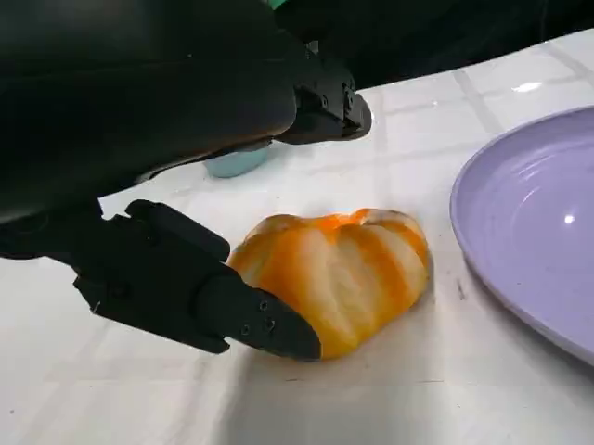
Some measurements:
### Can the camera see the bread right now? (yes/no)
Yes

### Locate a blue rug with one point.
Not in frame

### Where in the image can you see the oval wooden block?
Not in the image

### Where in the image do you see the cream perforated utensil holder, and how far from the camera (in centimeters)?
Not found

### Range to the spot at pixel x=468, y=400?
14.4 cm

